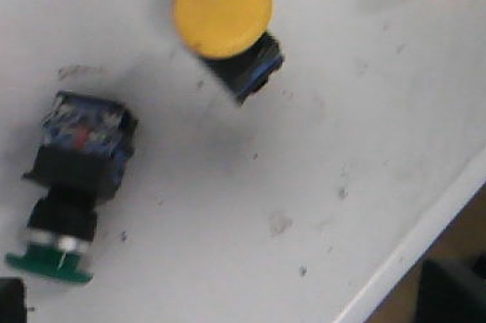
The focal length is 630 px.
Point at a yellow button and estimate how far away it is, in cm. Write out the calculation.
Position in the image: (224, 3)
Opposite edges: (174, 8), (272, 8)
Span in the image = 272 − 174 = 98 px
Real span ≈ 3.4 cm
Distance from the camera = focal length × real span / span in the image = 630 × 3.4 / 98 = 21.9 cm
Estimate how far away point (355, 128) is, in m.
0.270
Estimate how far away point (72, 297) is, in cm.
26.6
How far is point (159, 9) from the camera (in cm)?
28.9
